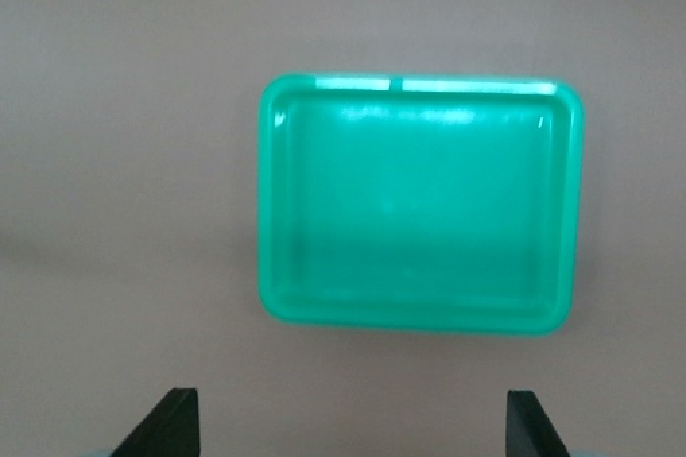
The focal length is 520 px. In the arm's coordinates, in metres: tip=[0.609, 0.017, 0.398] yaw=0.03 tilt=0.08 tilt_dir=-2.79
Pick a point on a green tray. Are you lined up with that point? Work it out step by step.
Green tray: pixel (419, 194)
Where the gripper would land: (407, 217)
Gap right in the picture: about 0.014 m
Gap up in the picture: about 0.026 m
Picture right, in the arm's axes = (cos(yaw), sin(yaw)) = (cos(0.03), sin(0.03)) = (1.000, 0.030)
Picture up, in the arm's axes = (-sin(yaw), cos(yaw)) = (-0.030, 1.000)
Move = gap right * picture right + gap up * picture up = 0.014 * (1.000, 0.030) + 0.026 * (-0.030, 1.000) = (0.013, 0.026) m
New position = tip + move = (0.609, 0.017) + (0.013, 0.026) = (0.622, 0.043) m
Distance to move = sqrt(0.013^2 + 0.026^2) = 0.029 m
Lined up (within 0.02 m)? 0.029 >= 0.02, so no
